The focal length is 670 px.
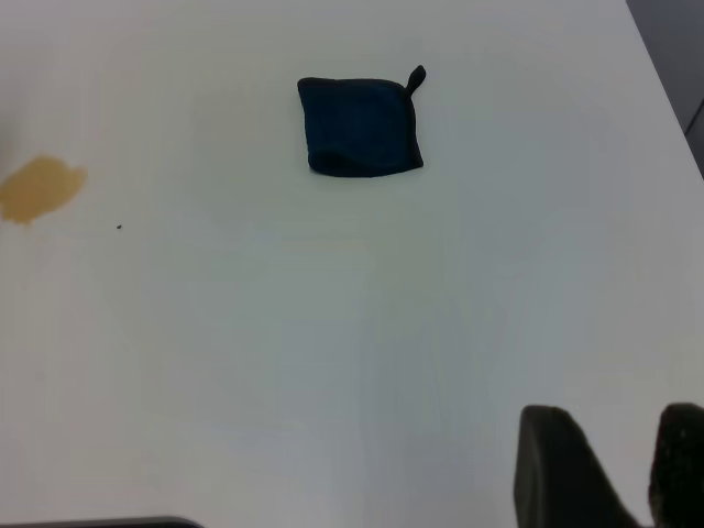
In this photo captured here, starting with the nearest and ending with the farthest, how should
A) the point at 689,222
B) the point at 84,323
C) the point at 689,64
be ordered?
the point at 84,323
the point at 689,222
the point at 689,64

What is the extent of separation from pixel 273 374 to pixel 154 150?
25.9 cm

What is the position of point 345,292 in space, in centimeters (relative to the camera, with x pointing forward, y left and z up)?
(54.6, 0.0, -1.8)

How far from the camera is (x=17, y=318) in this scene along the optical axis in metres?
0.532

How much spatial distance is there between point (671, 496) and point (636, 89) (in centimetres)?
63.6

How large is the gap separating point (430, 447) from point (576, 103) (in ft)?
1.250

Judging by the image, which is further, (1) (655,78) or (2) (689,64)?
(2) (689,64)

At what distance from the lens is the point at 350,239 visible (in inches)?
22.61

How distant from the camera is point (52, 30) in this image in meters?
0.720

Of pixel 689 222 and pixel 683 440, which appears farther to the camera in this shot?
pixel 689 222

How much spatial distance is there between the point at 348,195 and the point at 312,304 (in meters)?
0.117

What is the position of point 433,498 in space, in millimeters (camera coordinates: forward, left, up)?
(457, -60, -156)

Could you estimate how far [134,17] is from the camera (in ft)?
2.402

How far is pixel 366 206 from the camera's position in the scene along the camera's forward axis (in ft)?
1.947

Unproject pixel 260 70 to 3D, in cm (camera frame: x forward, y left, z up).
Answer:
(68.7, 8.8, 20.3)

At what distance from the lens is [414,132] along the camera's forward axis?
0.635 meters

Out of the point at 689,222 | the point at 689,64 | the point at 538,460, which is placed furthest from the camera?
the point at 689,64

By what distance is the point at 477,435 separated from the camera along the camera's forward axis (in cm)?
48.1

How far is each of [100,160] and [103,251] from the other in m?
0.104

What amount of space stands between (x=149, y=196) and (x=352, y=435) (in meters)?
0.283

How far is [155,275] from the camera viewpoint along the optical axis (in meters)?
0.554

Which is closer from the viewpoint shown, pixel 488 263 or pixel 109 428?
pixel 109 428

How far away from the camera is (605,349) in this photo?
51.8 centimetres
